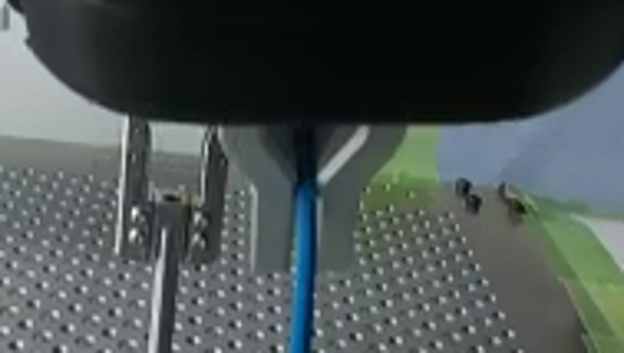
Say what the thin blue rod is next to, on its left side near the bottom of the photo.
The blue rod is next to a thin silver metal rod.
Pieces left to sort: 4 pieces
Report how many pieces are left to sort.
4 pieces
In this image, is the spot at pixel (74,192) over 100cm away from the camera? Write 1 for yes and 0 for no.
0
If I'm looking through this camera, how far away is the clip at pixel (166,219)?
The depth is 30.1cm.
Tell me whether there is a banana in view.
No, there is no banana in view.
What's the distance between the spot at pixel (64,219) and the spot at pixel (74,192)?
Estimated: 4.1cm.
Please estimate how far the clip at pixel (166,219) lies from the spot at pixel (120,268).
Looks like 23.8cm.
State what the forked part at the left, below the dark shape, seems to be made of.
It seems to be made of shiny metal.
